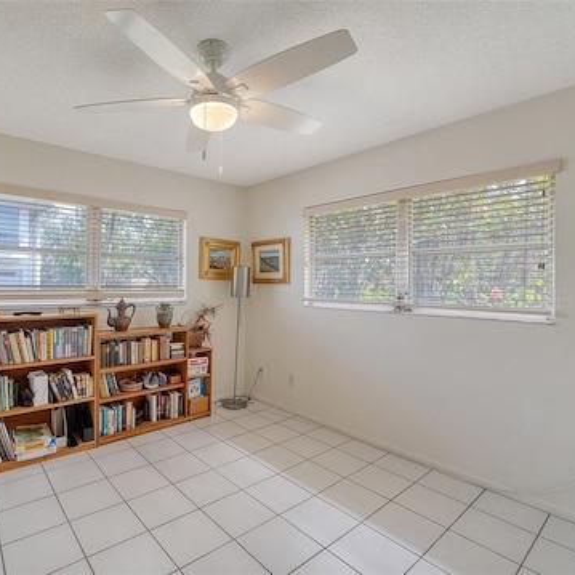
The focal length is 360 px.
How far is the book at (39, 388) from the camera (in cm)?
276.0
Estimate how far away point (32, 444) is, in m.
2.723
